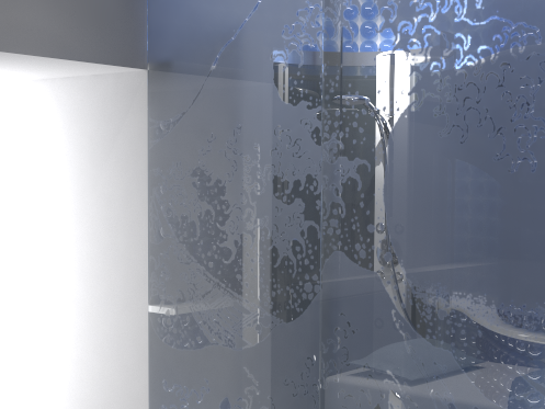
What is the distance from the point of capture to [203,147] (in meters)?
4.30

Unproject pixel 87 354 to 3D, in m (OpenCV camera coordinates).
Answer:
(-0.93, 0.76, 4.88)

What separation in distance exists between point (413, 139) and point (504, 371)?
2.95ft

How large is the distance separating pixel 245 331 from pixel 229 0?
1.42 meters

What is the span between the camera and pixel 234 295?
4.21m

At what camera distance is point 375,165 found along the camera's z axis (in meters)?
3.70

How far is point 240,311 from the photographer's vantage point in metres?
4.19

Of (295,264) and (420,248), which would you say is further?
(295,264)

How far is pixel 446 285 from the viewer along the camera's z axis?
352 centimetres

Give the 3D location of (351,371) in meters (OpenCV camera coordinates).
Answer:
(0.31, 0.65, 3.79)

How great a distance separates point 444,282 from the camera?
3.52m

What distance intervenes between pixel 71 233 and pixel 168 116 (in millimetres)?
911

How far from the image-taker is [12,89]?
521 cm

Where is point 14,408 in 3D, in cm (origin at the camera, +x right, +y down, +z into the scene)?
(-140, 111, 527)

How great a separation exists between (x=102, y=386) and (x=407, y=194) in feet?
6.66

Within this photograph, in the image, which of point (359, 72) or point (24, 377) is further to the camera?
point (24, 377)

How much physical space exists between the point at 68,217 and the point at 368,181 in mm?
1868

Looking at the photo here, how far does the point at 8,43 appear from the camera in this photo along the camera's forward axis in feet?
12.9

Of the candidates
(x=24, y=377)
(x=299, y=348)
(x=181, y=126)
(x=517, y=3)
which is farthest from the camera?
(x=24, y=377)

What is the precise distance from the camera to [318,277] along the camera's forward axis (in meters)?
3.92

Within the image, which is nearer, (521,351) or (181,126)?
(521,351)

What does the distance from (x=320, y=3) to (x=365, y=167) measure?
0.69 meters

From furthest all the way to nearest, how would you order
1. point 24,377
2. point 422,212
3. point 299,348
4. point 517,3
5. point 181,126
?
1. point 24,377
2. point 181,126
3. point 299,348
4. point 422,212
5. point 517,3
